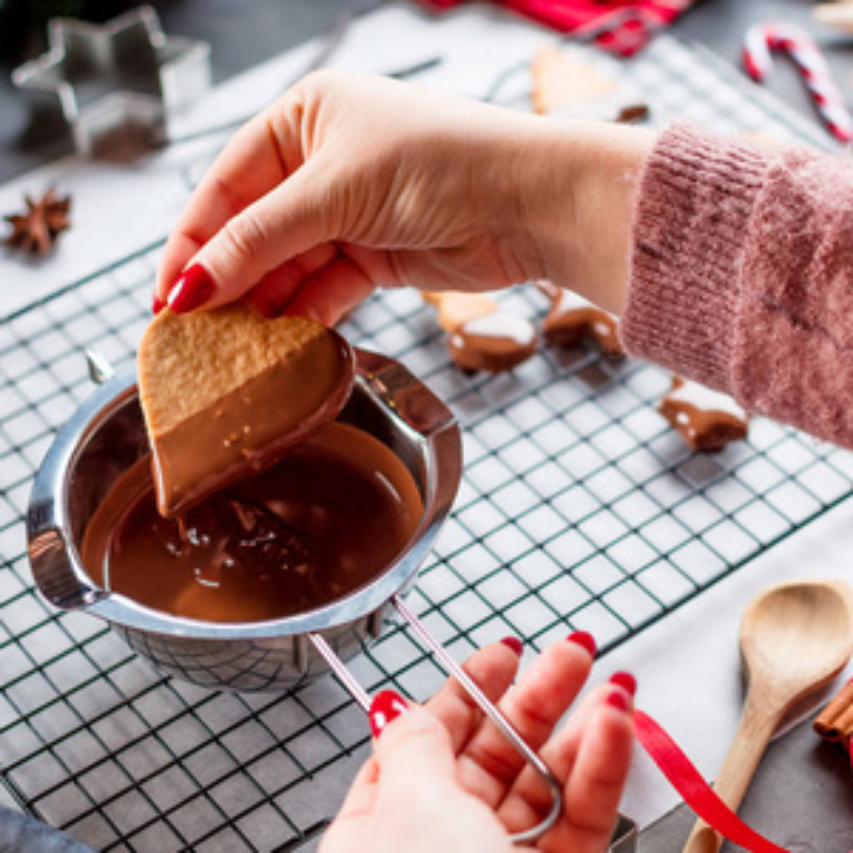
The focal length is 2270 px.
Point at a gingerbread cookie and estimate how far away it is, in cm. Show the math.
Pixel: (234, 393)
Edges: (152, 444), (334, 334)
Size in pixels = sqrt((334 - 152)^2 + (444 - 334)^2) = 213 px
Physical size: about 7.0 cm
Depth = focal length * physical size / size in pixels = 2270 * 7.0 / 213 = 74.6 cm
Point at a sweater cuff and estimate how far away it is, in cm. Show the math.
Pixel: (692, 251)
Edges: (678, 371), (706, 132)
Size in pixels = sqrt((706 - 678)^2 + (371 - 132)^2) = 241 px
Physical size: about 7.6 cm
Depth = focal length * physical size / size in pixels = 2270 * 7.6 / 241 = 71.6 cm
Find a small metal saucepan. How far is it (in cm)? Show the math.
Pixel: (257, 641)
Edges: (29, 504), (553, 777)
Size in pixels = sqrt((553 - 29)^2 + (777 - 504)^2) = 591 px
Physical size: about 18.6 cm
Depth = focal length * physical size / size in pixels = 2270 * 18.6 / 591 = 71.4 cm
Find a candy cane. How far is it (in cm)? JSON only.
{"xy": [834, 103], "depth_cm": 100.5}
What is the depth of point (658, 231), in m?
0.719
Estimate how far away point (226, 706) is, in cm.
75.9
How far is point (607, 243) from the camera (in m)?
0.753
